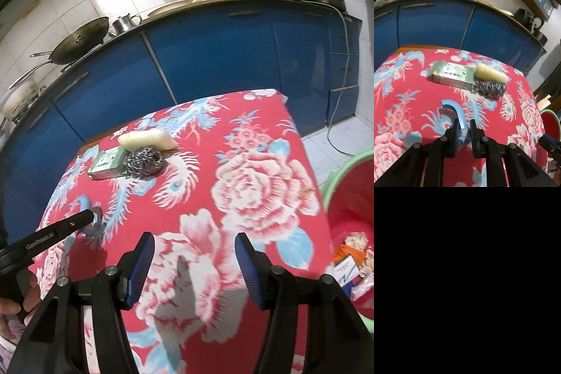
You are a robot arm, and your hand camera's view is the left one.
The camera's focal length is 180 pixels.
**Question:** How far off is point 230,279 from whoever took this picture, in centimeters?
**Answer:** 13.4 centimeters.

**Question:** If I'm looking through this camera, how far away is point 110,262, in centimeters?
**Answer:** 19.1 centimeters.

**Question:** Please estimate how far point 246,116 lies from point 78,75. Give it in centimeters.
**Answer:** 54.9 centimeters.

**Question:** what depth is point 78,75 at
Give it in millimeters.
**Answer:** 420 millimeters.

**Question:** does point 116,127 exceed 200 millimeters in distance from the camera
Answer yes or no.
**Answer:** Yes.

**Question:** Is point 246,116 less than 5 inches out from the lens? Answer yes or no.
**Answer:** No.

